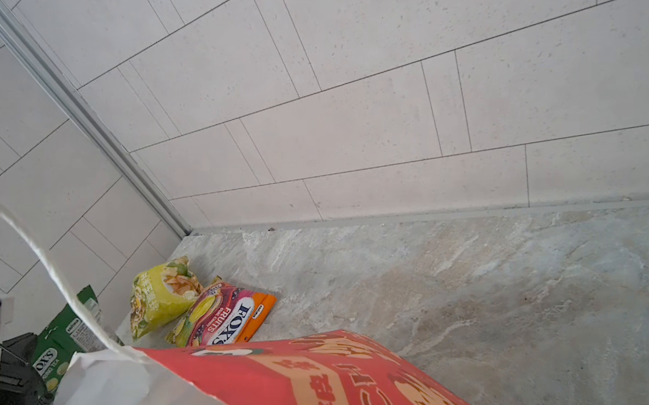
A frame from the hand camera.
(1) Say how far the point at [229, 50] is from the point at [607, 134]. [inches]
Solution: 18.7 in
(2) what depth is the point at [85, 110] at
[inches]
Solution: 30.0 in
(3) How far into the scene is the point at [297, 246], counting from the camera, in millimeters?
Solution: 648 mm
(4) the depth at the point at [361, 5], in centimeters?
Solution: 44.9 cm
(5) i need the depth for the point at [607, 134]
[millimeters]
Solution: 426 mm
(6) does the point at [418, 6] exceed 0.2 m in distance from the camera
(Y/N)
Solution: Y
